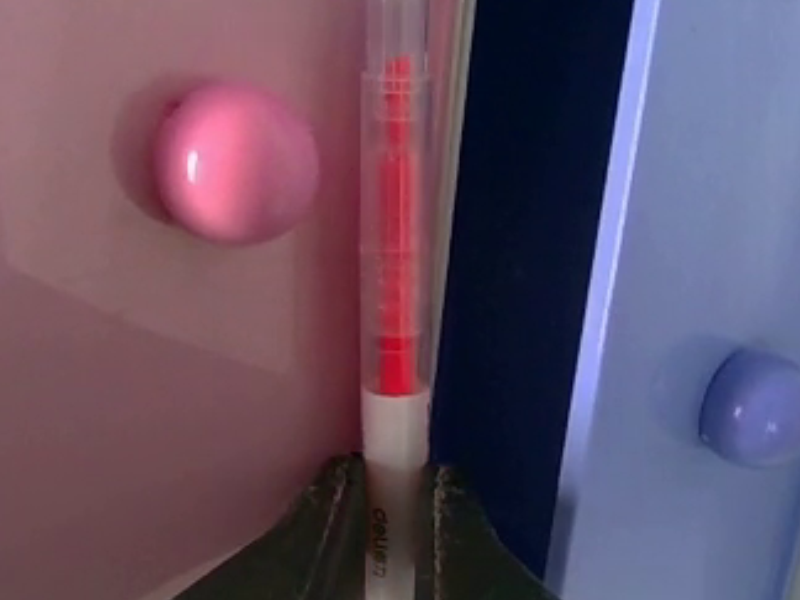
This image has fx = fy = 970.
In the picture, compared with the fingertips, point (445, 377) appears higher.
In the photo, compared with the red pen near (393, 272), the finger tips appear lower.
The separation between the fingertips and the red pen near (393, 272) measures 0.035 m.
